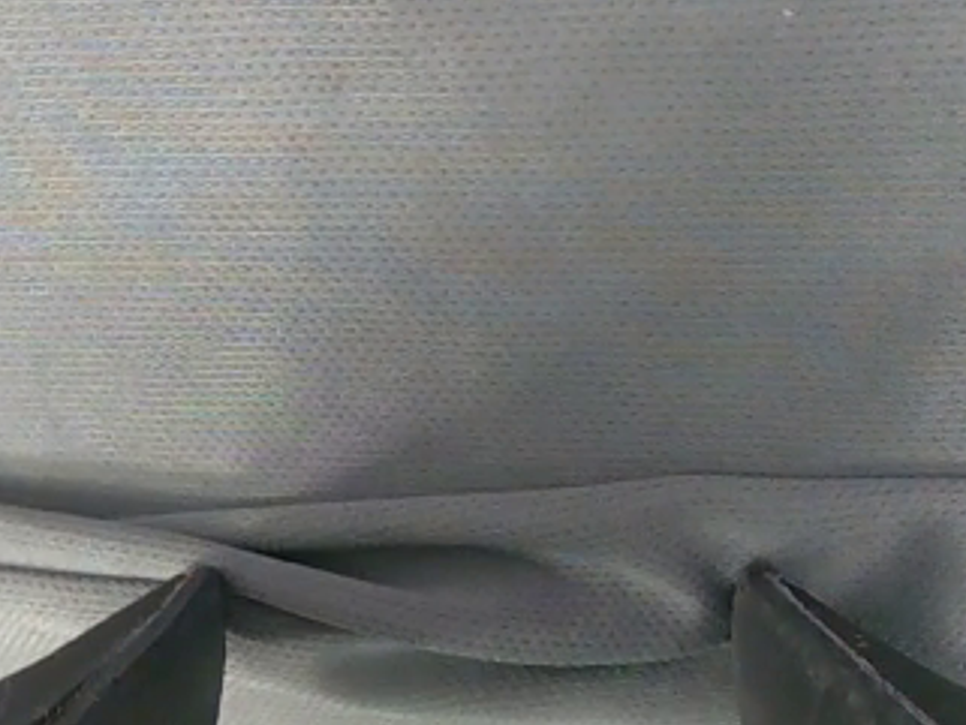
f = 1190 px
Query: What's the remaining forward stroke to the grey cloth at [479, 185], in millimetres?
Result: 24mm or so.
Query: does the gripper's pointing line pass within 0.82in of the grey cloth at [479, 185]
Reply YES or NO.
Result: NO
